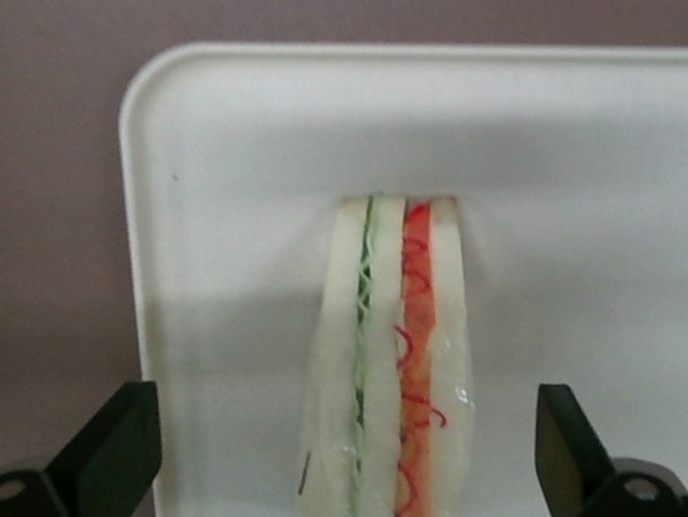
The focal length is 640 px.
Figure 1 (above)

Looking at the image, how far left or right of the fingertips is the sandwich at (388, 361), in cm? right: 0.8
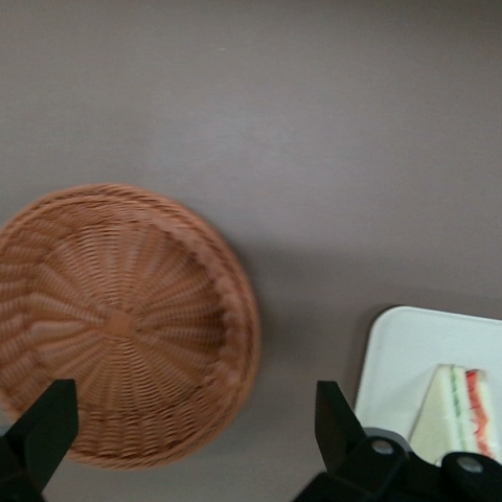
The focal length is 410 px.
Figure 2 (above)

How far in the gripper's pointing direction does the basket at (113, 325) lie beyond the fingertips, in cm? 26.9
